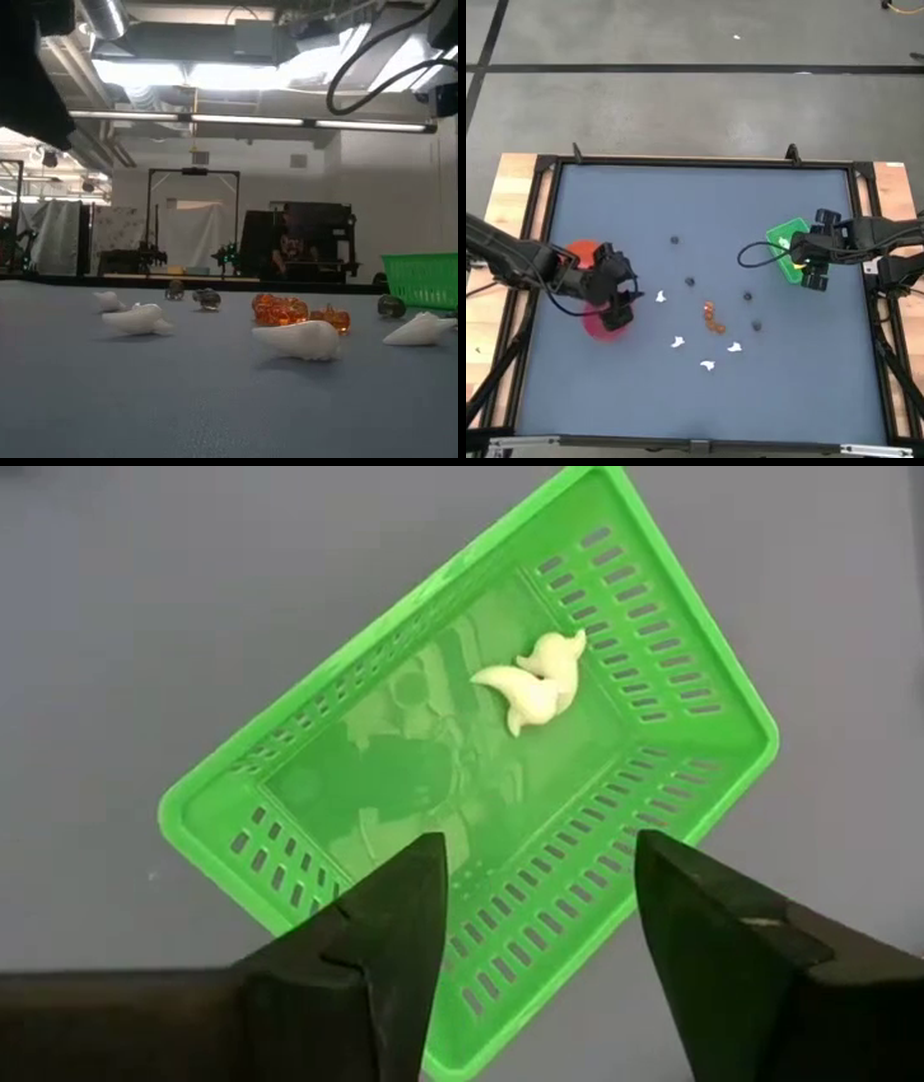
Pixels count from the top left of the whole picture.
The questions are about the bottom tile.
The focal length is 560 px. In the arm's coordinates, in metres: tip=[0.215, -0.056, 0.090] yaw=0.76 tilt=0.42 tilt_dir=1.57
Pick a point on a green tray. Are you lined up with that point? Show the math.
Green tray: at (474, 774)
Spot straight below the gripper: (437, 811)
Error right in the image ≈ 0.014 m
Error up in the image ≈ 0.013 m
Image right, in the arm's axes = (cos(yaw), sin(yaw)) = (cos(0.76), sin(0.76)) = (0.725, 0.689)
Image up, in the arm's axes = (-sin(yaw), cos(yaw)) = (-0.689, 0.725)
Move = error right · image right + error up · image up = 0.014 · (0.725, 0.689) + 0.013 · (-0.689, 0.725) = (0.001, 0.019) m
Goal = tip + move = (0.215, -0.056) + (0.001, 0.019) = (0.216, -0.037) m
Length of the move = √(0.001² + 0.019²) = 0.019 m
Lined up (within 0.02 m)? 0.019 < 0.02, so yes
